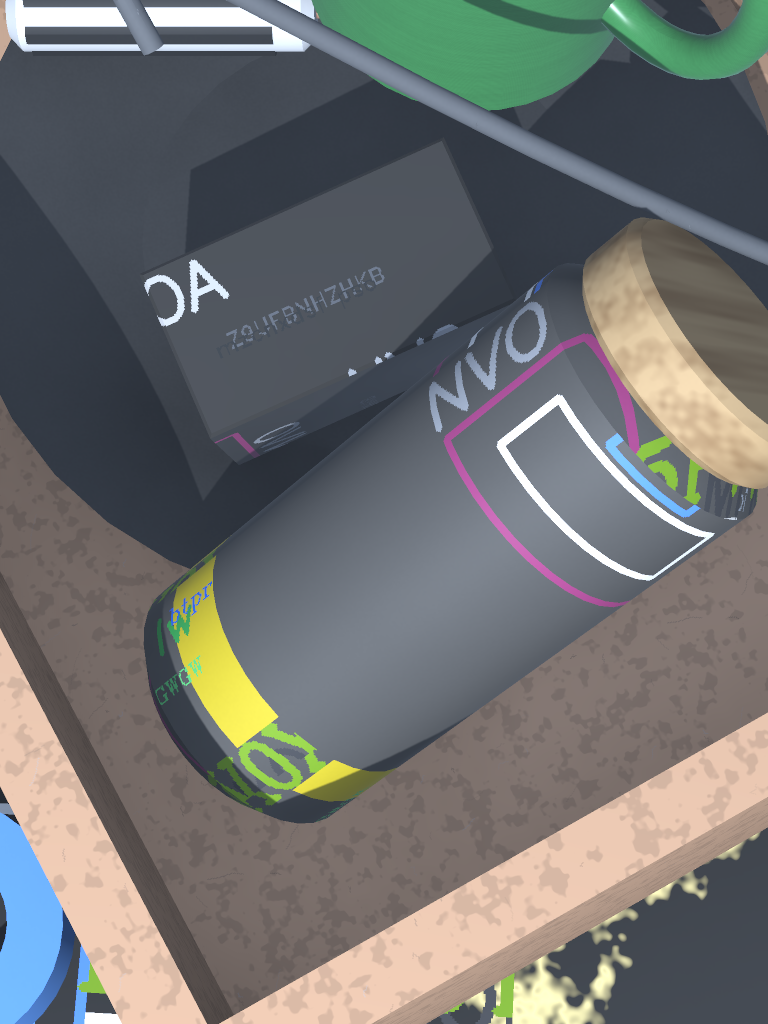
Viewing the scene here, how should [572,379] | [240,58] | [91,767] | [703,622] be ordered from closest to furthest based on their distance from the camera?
1. [572,379]
2. [91,767]
3. [703,622]
4. [240,58]

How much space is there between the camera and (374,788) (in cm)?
52.2

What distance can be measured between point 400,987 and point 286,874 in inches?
4.90

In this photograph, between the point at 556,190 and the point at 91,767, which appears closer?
the point at 91,767

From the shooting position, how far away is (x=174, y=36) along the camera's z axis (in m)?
0.534

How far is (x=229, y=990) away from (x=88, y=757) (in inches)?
2.76

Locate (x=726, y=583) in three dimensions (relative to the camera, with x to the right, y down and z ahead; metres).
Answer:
(0.082, 0.017, 0.534)

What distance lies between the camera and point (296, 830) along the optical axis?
0.519 metres

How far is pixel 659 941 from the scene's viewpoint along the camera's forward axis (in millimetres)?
514

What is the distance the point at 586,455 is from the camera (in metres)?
0.412

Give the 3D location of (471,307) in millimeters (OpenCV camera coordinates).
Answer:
(19, -45, 487)

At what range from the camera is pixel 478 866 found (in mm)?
517

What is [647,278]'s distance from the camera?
410 mm

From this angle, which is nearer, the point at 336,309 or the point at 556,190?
the point at 336,309

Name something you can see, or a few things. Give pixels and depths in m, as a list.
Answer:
- jar [471,527]: 0.425 m

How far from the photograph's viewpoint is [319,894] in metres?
0.515

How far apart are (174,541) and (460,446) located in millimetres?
113

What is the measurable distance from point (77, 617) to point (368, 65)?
0.179m
